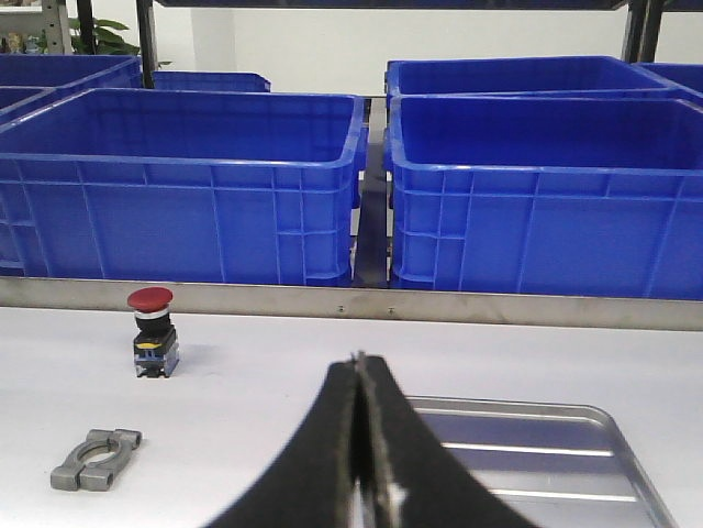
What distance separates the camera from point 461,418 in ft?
1.45

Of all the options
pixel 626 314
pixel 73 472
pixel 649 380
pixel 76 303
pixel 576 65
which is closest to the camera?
pixel 73 472

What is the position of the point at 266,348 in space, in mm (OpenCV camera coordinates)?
(-83, 97, 547)

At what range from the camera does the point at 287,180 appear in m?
0.55

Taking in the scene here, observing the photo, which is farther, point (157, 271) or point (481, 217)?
point (157, 271)

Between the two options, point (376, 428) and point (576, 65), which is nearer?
point (376, 428)

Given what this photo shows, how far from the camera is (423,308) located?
60.3 centimetres

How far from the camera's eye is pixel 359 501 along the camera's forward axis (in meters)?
0.10

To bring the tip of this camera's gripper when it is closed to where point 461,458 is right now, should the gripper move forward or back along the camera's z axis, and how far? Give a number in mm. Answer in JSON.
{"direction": "forward", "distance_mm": 281}

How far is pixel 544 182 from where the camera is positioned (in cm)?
53.3

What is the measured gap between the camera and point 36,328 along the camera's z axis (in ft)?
1.92

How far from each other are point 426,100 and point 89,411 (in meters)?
0.59

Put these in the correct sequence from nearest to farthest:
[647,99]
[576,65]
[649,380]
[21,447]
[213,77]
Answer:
[21,447], [649,380], [647,99], [576,65], [213,77]

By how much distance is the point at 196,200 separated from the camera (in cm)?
57.1

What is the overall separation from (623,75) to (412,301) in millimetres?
650

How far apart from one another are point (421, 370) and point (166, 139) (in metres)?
0.57

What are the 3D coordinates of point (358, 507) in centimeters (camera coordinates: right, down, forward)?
(0.2, 4.4, 9.4)

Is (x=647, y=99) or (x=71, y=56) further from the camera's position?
(x=71, y=56)

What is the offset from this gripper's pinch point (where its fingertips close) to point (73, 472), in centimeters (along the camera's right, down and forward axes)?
(-18.8, 11.6, 25.1)

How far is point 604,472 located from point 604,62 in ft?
2.90

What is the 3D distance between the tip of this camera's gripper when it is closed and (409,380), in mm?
392

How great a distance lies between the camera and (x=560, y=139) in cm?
81.2

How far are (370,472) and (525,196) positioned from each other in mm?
497

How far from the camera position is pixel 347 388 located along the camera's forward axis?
9.7cm

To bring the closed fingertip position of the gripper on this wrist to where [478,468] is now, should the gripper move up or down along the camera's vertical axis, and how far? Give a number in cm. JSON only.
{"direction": "down", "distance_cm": 12.3}

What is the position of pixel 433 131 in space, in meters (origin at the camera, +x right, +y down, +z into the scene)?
(0.129, -0.182, 0.819)

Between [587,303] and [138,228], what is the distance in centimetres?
49.3
